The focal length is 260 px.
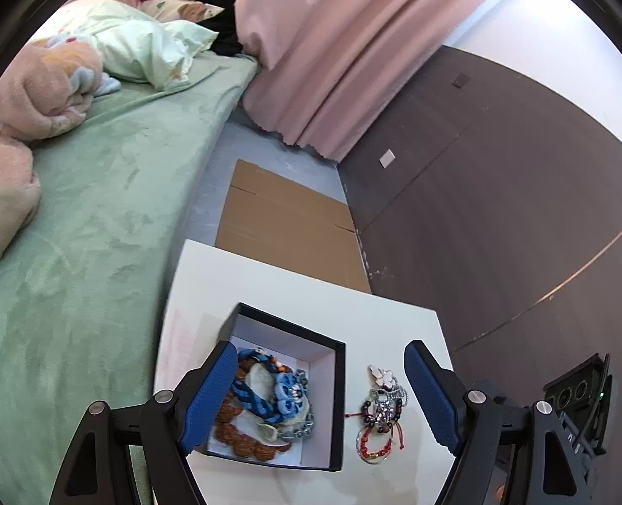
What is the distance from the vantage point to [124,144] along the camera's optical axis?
0.944ft

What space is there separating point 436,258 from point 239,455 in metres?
0.883

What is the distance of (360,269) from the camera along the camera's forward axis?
3.800 feet

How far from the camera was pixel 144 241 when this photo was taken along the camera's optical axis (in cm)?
23.2

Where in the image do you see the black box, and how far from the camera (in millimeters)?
(338, 402), 183 millimeters

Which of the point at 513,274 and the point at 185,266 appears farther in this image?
the point at 513,274

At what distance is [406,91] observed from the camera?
1270 millimetres

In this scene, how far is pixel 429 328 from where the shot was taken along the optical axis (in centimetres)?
40.2

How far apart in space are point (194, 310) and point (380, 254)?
99.9 centimetres

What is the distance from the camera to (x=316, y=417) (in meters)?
0.194

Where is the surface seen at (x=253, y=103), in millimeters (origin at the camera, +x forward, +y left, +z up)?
(1308, 334, 871)

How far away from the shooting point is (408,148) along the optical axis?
3.776ft

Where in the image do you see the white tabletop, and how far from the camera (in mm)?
(275,276), 299 mm

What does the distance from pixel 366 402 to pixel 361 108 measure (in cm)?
149.9

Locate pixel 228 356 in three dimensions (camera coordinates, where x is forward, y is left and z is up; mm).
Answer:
(100, 35, -43)

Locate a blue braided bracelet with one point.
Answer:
[280,393]

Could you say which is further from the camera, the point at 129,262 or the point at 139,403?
the point at 129,262

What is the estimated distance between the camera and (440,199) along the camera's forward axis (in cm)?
91.3

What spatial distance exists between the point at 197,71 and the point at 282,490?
3.051 feet

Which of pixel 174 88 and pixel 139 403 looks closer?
pixel 139 403
